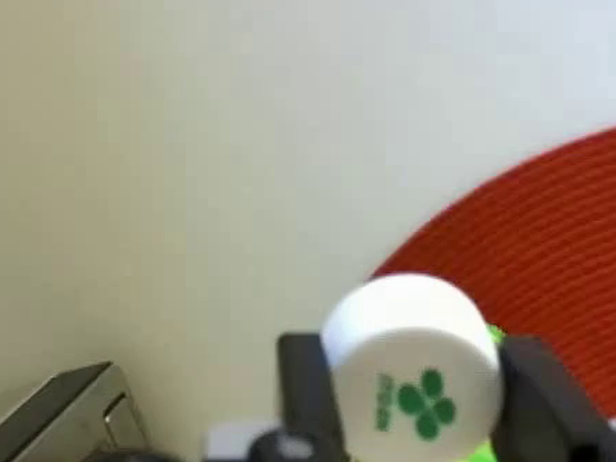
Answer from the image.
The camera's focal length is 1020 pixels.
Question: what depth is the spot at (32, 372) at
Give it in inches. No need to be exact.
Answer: 18 in

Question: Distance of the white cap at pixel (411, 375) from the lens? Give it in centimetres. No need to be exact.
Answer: 16 cm

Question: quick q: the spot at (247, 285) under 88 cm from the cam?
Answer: Yes

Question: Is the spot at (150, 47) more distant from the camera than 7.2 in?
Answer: Yes

